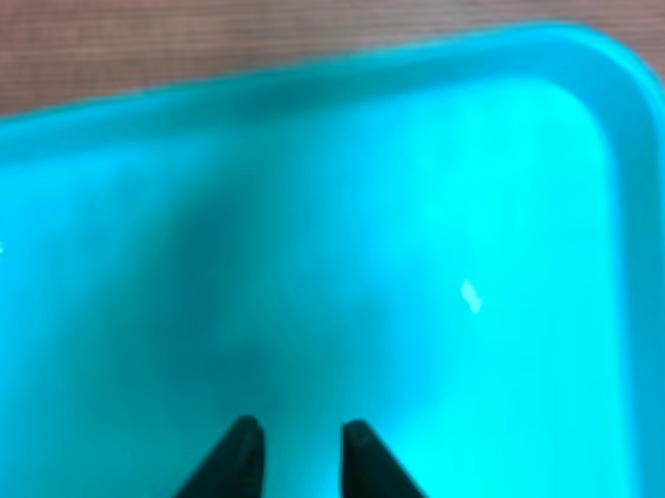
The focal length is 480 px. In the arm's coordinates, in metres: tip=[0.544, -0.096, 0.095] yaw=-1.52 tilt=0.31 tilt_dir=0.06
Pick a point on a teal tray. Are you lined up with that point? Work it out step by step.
Teal tray: at (366, 236)
Where the gripper would land: (301, 322)
Offset right in the picture ~ 0.025 m
Offset up in the picture ~ 0.033 m
Picture right, in the arm's axes = (cos(yaw), sin(yaw)) = (cos(-1.52), sin(-1.52)) = (0.051, -0.999)
Picture up, in the arm's axes = (-sin(yaw), cos(yaw)) = (0.999, 0.051)
Move = offset right * picture right + offset up * picture up = 0.025 * (0.051, -0.999) + 0.033 * (0.999, 0.051) = (0.034, -0.023) m
Goal = tip + move = (0.544, -0.096) + (0.034, -0.023) = (0.578, -0.119) m
Distance to move = sqrt(0.034**2 + (-0.023)**2) = 0.041 m
Lined up (within 0.02 m)? 0.041 >= 0.02, so no
